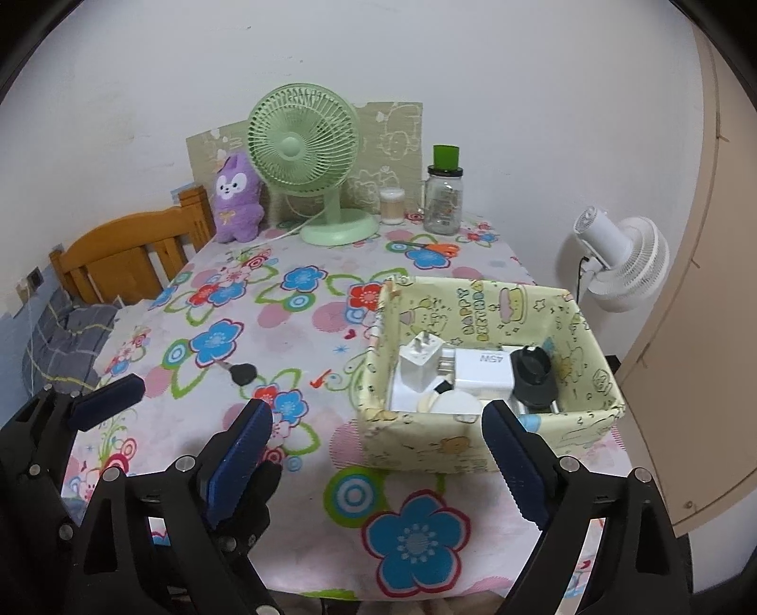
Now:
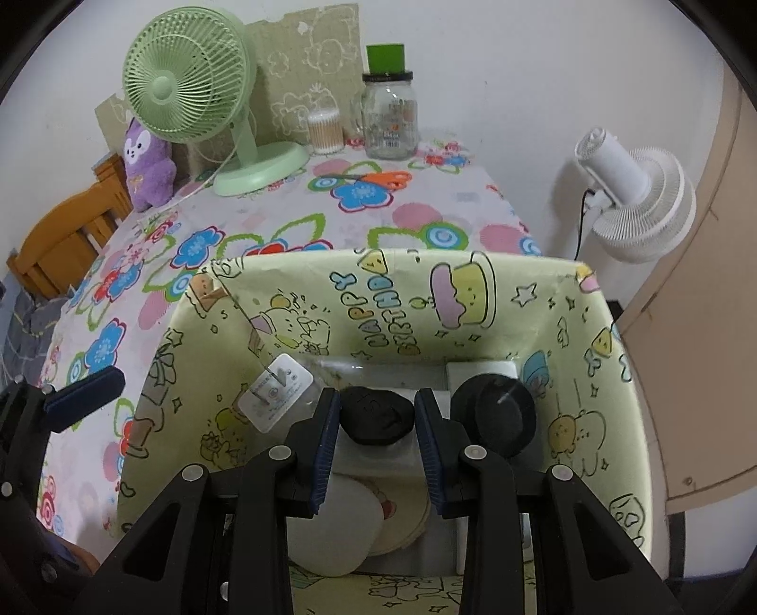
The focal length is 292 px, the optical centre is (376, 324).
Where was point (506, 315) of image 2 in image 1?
[531, 316]
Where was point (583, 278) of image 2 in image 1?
[566, 295]
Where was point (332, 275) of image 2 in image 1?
[458, 289]
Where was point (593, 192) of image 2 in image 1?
[587, 259]
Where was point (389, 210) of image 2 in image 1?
[449, 270]
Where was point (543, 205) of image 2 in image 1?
[549, 272]
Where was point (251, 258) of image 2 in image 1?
[419, 277]
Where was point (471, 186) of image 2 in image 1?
[500, 256]
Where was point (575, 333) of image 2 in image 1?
[564, 321]
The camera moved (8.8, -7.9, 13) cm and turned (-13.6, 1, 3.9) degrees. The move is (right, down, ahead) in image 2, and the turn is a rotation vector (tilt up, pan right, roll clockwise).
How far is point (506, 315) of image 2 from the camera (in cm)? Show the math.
Same point in image 1: (531, 316)
Lens distortion: too large to triangulate
Depth by eye ≈ 13.6 cm
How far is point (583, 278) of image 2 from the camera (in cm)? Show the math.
Same point in image 1: (566, 295)
Lens distortion: too large to triangulate
Depth by eye ≈ 11.0 cm
